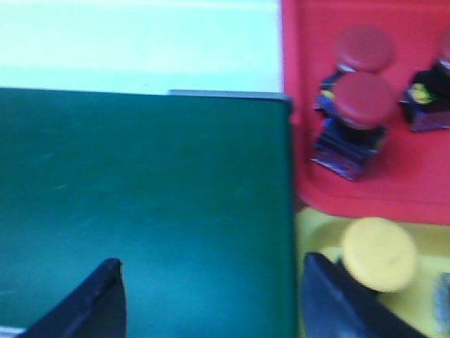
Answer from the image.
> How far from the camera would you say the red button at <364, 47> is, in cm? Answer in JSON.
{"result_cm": 28.0}
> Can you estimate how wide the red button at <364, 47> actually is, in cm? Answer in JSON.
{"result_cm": 3.6}
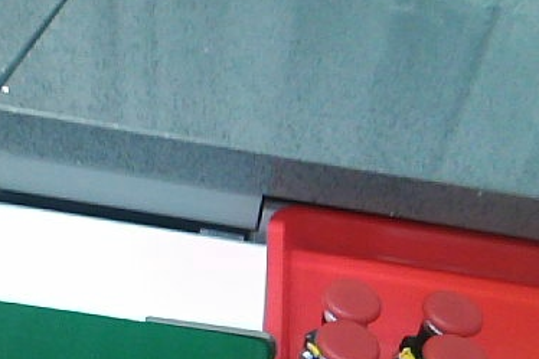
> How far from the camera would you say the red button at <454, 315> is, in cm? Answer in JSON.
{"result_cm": 44.7}
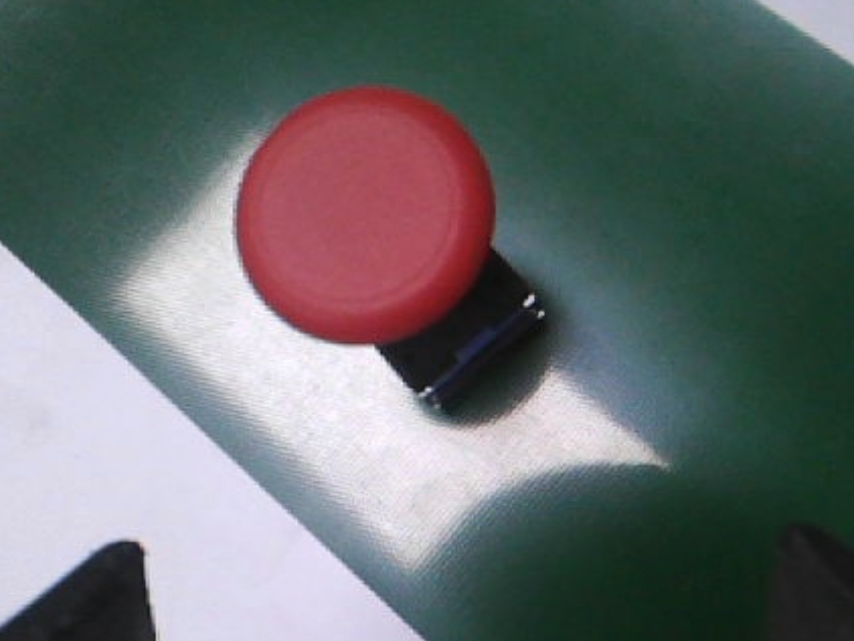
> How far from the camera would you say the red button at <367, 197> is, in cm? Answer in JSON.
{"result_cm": 13.6}
